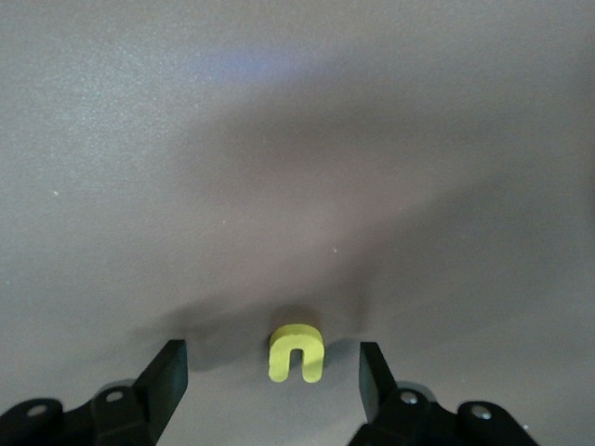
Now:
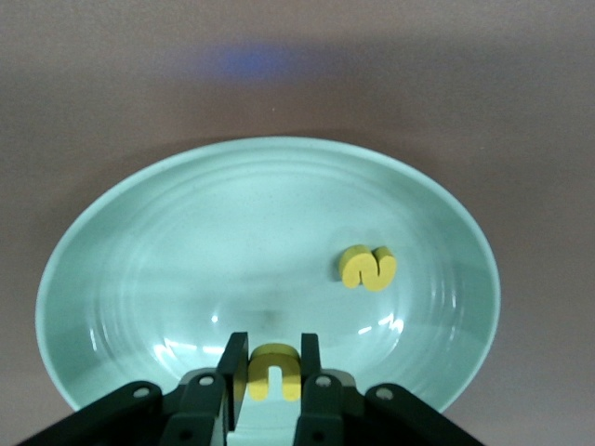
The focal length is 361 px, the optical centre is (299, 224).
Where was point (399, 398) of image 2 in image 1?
on the gripper
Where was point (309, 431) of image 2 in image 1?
on the gripper
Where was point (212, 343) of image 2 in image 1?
out of view
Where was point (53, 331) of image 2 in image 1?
out of view
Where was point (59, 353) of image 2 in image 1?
out of view
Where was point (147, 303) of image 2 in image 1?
out of view
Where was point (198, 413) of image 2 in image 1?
on the gripper
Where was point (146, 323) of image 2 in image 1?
out of view
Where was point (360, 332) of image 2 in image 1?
out of view
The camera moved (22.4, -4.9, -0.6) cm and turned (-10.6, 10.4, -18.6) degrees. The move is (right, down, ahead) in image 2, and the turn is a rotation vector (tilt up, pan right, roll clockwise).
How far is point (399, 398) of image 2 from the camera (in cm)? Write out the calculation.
In image 1: it moves with the camera, so can't triangulate
Depth by eye ≈ 10.6 cm
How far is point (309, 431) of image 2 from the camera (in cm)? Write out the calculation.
In image 1: it moves with the camera, so can't triangulate
Depth by eye ≈ 8.8 cm
